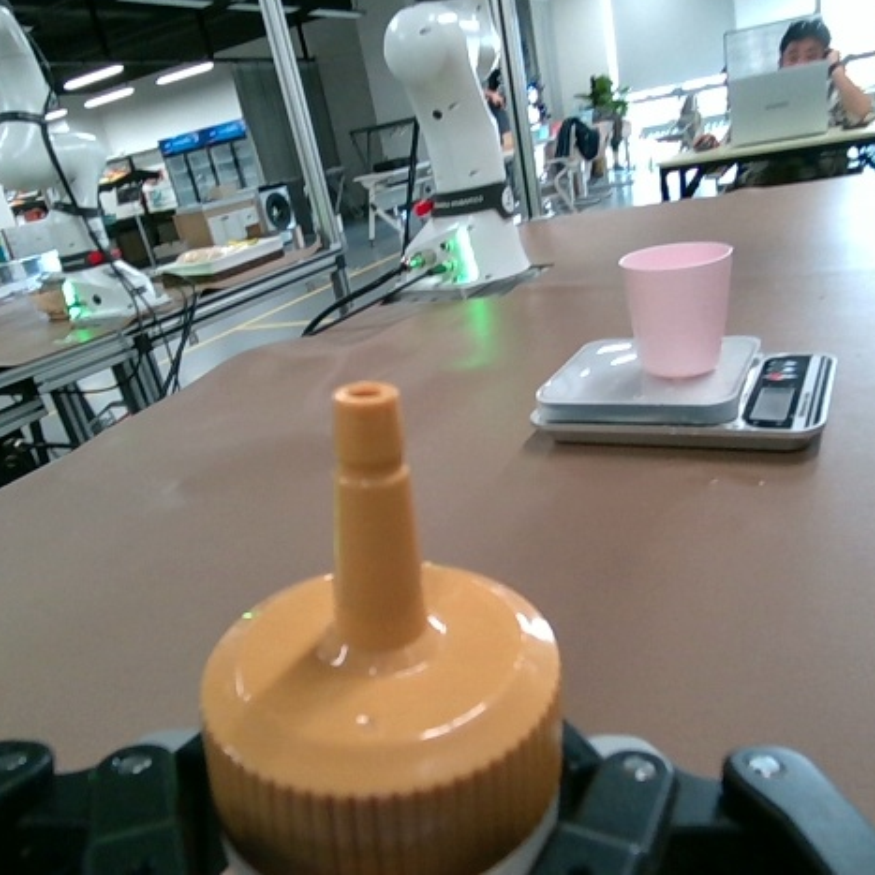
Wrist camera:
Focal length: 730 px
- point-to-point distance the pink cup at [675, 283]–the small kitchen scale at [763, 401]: 103mm.
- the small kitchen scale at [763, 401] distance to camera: 497mm.
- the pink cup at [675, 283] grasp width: 64mm.
